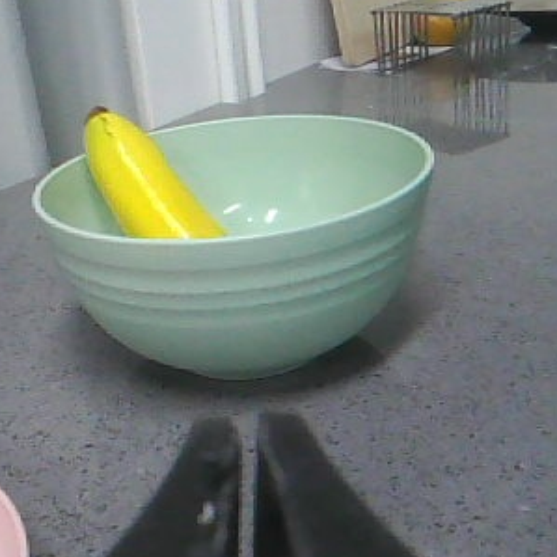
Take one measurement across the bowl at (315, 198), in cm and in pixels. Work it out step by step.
Real size ≈ 16.1 cm
Edges: (64, 270), (417, 226)
Size in the image = √((417 − 64)² + (270 − 226)²) = 356 px
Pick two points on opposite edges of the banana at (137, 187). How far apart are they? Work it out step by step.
Real size ≈ 4.0 cm
Edges: (110, 208), (168, 164)
Size in the image = √((168 − 110)² + (208 − 164)²) = 73 px
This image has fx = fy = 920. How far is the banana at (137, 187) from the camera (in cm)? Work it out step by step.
Depth = focal length × real size ÷ size in the image = 920 × 4.0 ÷ 73 = 50.4 cm
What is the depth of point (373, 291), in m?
0.41
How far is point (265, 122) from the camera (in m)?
0.54
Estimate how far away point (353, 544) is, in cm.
8.0
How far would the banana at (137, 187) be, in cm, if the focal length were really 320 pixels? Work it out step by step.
Depth = focal length × real size ÷ size in the image = 320 × 4.0 ÷ 73 = 17.5 cm
